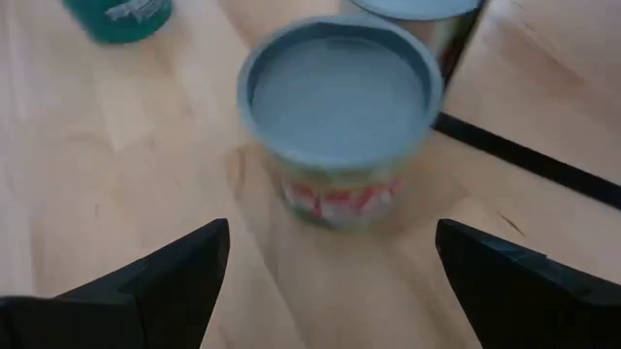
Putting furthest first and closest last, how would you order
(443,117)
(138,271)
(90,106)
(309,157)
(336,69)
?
(90,106)
(443,117)
(336,69)
(309,157)
(138,271)

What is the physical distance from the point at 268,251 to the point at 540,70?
171mm

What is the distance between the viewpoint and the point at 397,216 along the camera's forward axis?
5.36 inches

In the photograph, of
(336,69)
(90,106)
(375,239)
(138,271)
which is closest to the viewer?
(138,271)

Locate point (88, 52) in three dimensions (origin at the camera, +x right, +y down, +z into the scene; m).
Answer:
(-0.145, -0.082, 0.206)

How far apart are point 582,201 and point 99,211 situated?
21.7 centimetres

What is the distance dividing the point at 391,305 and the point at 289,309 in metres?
0.039

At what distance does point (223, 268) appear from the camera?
98 mm

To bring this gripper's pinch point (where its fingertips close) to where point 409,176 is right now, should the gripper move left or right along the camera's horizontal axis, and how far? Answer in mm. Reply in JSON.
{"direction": "right", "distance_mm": 36}

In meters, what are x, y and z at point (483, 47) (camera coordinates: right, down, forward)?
(0.100, -0.073, 0.178)

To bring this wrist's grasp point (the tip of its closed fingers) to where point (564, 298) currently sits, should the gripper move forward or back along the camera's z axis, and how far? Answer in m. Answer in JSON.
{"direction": "back", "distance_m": 0.048}

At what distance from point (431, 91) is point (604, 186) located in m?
0.100

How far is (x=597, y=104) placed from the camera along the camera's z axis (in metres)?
0.154

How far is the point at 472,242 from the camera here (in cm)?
8.8

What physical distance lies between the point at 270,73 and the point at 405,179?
0.251ft

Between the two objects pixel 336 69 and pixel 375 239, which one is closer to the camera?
pixel 336 69

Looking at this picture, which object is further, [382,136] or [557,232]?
[557,232]

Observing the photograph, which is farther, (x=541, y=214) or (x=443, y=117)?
(x=443, y=117)

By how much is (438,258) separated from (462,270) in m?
0.035

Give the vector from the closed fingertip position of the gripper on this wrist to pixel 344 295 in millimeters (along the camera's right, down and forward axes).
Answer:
(4, 28, 14)

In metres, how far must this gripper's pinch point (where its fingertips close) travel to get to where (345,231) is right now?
0.027

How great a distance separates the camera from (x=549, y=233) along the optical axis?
12.7 centimetres

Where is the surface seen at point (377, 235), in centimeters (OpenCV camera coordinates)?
(3.0, 2.5, 13.3)

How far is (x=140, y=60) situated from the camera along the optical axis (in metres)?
0.198

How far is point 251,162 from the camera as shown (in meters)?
0.155

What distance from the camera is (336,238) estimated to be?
0.134 metres

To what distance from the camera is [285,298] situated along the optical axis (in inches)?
4.90
